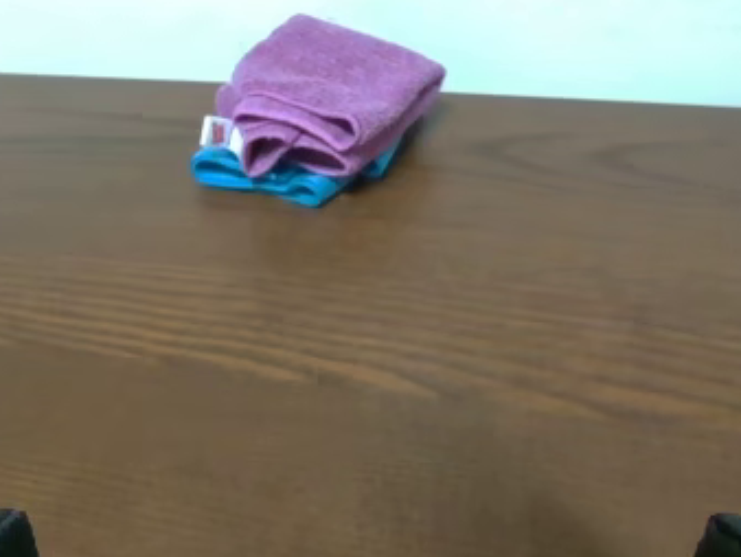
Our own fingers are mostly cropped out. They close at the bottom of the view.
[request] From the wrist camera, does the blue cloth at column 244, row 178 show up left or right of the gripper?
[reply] left
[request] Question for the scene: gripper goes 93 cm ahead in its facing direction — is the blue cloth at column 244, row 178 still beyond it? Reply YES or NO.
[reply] NO
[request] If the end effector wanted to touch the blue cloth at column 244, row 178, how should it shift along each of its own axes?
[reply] 7.6 cm to the left / 6.6 cm down / 39.1 cm forward
